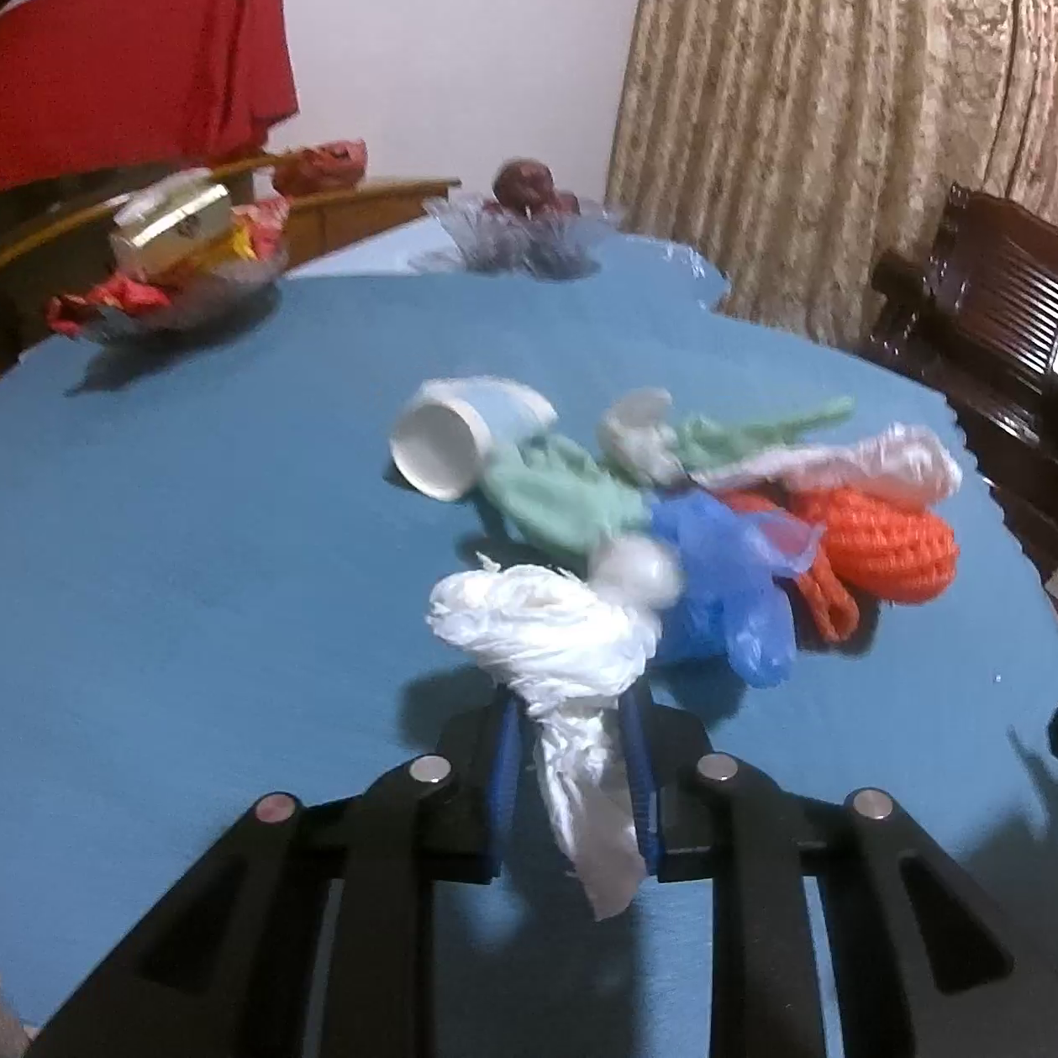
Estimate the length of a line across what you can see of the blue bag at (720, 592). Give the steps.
Actual size ≈ 5.2 cm
Edge pixels: (707, 658), (738, 509)
Apparent size = √((738 - 707)² + (658 - 509)²) = 152 px
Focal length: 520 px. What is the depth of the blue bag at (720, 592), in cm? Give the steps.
Depth = focal length × actual size / apparent size = 520 × 5.2 / 152 = 17.8 cm
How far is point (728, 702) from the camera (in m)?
0.185
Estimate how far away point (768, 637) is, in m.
0.163
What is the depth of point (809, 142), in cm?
145.2
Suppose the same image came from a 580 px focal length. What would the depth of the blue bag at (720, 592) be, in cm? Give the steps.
Depth = focal length × actual size / apparent size = 580 × 5.2 / 152 = 19.8 cm
